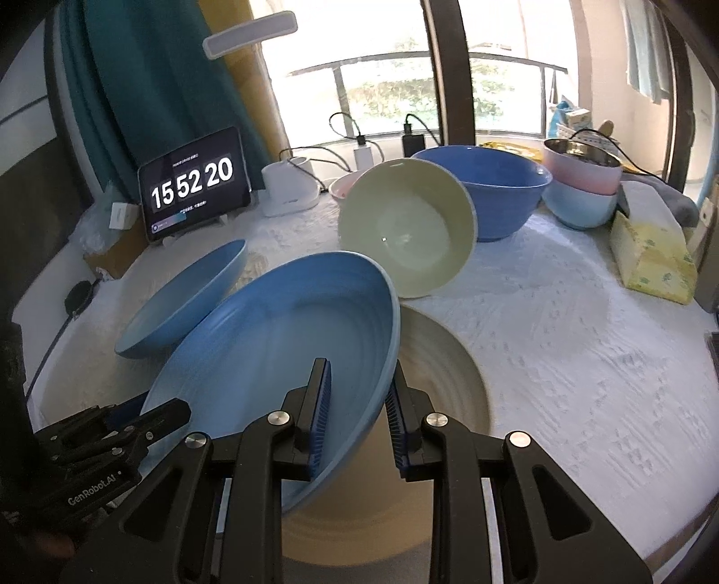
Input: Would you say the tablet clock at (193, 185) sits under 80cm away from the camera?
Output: yes
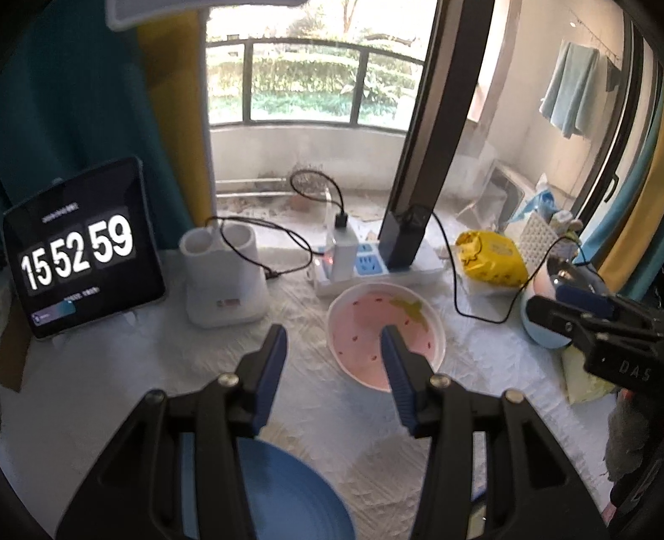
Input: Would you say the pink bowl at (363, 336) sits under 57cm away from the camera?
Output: yes
